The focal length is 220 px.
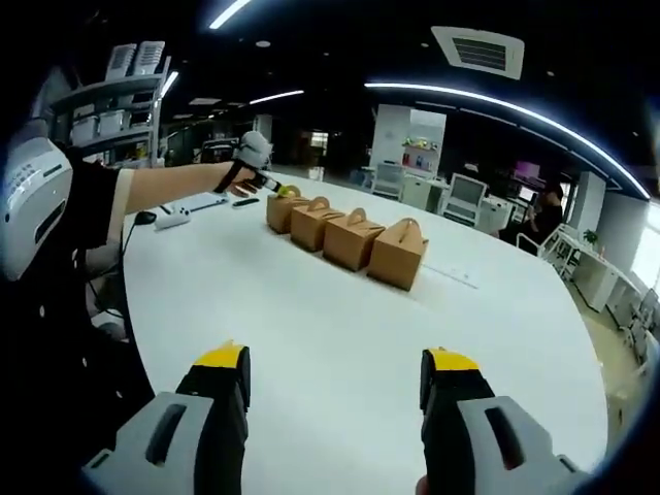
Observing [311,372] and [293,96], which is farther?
[293,96]

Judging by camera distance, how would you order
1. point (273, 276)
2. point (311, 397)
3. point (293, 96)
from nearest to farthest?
point (311, 397), point (273, 276), point (293, 96)

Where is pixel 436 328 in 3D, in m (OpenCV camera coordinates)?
(0.170, 0.133, 0.319)

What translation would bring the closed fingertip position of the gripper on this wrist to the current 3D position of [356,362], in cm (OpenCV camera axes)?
(1.6, 9.1, 12.6)

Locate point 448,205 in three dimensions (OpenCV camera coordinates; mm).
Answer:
(1372, -530, 2355)

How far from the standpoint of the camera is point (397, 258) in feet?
1.300

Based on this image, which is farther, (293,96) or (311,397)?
(293,96)

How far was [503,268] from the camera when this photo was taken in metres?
0.561

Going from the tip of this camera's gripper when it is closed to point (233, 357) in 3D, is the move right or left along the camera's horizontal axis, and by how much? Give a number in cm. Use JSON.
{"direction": "left", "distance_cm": 6.1}

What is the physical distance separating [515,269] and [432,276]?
411 mm

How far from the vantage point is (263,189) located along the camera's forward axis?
105.1cm

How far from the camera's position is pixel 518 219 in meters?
3.423

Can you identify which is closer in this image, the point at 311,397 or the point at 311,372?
the point at 311,397

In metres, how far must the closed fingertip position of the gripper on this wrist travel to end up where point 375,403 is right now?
0.145

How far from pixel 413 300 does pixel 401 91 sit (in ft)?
16.787

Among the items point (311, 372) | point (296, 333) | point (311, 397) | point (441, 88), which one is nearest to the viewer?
point (311, 397)

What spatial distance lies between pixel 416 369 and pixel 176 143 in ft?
22.216

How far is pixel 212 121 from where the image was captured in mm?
4518

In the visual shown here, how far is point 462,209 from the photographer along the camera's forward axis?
227.1 cm

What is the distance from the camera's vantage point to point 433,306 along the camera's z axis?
0.372 metres

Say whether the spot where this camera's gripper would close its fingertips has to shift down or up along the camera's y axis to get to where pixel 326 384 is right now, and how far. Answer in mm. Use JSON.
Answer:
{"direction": "down", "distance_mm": 103}

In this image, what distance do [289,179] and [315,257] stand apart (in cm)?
103.3

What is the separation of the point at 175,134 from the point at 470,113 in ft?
24.570

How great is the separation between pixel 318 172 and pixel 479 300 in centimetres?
531.5

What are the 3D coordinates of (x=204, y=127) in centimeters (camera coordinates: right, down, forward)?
(-359.8, -336.9, 450.5)

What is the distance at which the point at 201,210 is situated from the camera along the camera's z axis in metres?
0.690

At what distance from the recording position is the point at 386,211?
0.923 meters
